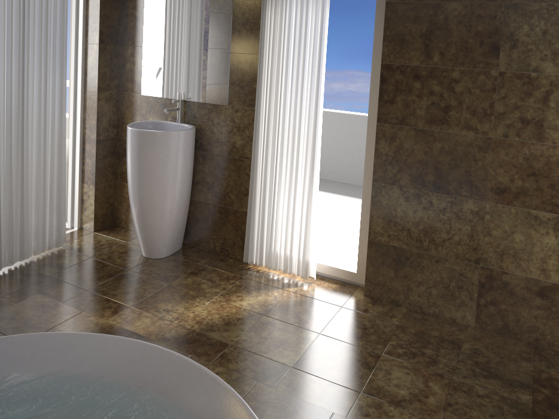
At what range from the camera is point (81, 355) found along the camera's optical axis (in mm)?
2383

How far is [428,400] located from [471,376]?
1.05 feet

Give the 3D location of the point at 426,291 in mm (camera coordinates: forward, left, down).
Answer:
(3170, -844, 458)

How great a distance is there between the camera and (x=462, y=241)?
299 cm

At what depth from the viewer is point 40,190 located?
136 inches

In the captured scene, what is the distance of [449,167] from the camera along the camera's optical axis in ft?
9.56

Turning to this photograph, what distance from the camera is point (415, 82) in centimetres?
287

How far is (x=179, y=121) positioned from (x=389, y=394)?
2.16 metres

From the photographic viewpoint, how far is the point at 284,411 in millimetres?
2175

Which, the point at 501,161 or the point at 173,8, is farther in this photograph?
the point at 173,8

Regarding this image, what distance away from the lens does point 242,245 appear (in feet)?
12.1

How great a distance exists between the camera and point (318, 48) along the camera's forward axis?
9.94 feet

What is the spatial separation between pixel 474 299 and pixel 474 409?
28.8 inches

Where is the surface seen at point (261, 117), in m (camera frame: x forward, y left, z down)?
(3.36, 0.12, -0.60)

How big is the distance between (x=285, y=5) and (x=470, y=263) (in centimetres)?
186

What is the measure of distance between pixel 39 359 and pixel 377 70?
7.43 ft

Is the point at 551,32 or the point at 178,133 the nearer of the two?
the point at 551,32

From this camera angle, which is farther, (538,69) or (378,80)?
(378,80)

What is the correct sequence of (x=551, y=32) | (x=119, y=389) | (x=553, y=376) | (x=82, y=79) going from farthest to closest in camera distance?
(x=82, y=79) > (x=553, y=376) > (x=551, y=32) > (x=119, y=389)

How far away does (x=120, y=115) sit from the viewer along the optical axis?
3.95 m

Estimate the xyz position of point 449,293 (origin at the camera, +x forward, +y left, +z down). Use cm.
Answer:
(311, -96, 46)

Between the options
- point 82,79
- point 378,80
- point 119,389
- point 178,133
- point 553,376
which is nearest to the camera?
point 119,389

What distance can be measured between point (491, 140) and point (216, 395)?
72.1 inches
